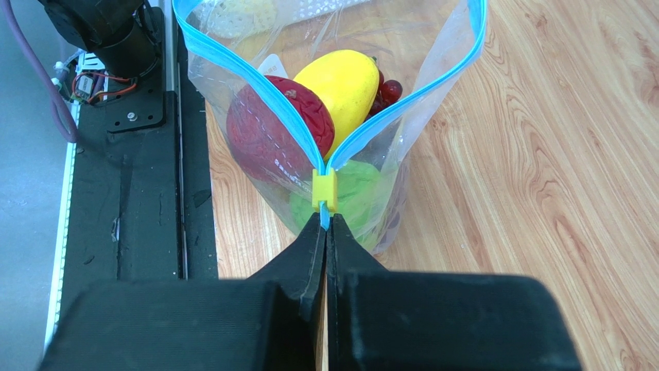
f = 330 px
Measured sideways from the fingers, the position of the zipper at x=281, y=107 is 0.017 m left.
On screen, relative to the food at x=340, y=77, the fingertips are lower.
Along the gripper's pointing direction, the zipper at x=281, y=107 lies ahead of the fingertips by 0.026 m.
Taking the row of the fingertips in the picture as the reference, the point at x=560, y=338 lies below it.
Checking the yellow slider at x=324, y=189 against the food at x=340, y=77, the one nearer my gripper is the yellow slider.
